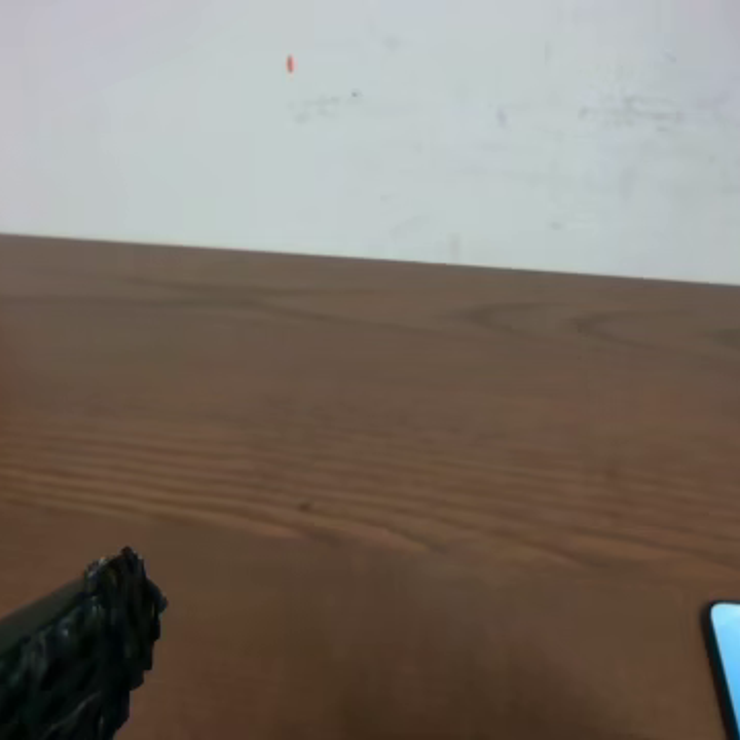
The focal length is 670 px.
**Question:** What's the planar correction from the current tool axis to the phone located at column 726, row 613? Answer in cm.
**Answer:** 12.0 centimetres to the right, 15.0 centimetres down.

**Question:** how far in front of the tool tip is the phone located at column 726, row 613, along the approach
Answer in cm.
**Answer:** 14.3 centimetres.

